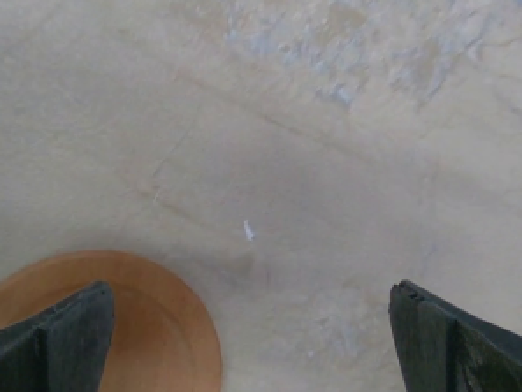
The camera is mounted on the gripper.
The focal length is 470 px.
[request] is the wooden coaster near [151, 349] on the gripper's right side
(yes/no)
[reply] No.
